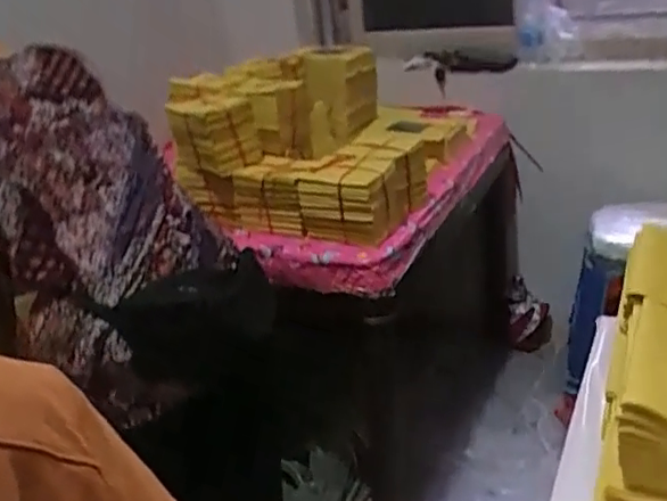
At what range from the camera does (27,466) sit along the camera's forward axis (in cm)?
20.2

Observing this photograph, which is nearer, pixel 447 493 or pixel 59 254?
pixel 59 254

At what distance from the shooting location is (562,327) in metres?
2.426

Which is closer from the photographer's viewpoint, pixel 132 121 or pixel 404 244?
pixel 132 121

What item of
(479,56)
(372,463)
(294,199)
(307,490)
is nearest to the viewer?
(294,199)

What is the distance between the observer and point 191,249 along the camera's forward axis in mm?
1034

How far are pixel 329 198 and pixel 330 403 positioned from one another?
2.695ft

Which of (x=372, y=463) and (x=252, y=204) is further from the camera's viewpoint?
(x=372, y=463)

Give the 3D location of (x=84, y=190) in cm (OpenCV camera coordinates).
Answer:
(-35.9, -8.6, 98.1)

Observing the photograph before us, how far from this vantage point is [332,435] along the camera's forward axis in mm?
2010

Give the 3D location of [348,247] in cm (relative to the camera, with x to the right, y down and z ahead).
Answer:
(3.1, -0.6, 138.6)

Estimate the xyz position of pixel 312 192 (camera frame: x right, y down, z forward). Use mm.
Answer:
(-44, -121, 1426)

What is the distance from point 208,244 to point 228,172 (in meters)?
0.391

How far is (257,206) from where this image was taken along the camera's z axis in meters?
1.482

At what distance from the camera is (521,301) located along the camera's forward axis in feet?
8.142

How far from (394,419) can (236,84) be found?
1.059m

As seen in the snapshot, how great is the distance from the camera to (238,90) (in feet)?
5.350

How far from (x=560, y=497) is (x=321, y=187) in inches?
35.31

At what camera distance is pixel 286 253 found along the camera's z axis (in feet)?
4.799

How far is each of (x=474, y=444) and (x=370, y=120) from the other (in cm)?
108.3

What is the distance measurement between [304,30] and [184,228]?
1.583 m

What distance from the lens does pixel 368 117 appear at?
1.998 metres

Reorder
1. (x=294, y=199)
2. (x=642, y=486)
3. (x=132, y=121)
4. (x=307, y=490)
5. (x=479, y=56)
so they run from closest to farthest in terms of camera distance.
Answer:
1. (x=642, y=486)
2. (x=132, y=121)
3. (x=294, y=199)
4. (x=307, y=490)
5. (x=479, y=56)
